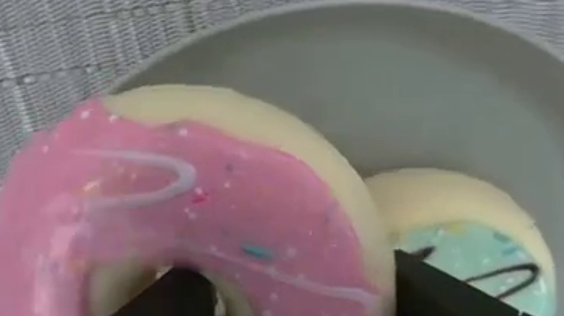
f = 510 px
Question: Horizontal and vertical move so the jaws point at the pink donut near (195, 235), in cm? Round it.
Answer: Left 2 cm, up 2 cm

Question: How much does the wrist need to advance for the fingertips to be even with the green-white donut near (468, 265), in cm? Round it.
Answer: 2 cm

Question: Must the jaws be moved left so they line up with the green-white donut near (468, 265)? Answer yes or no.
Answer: No

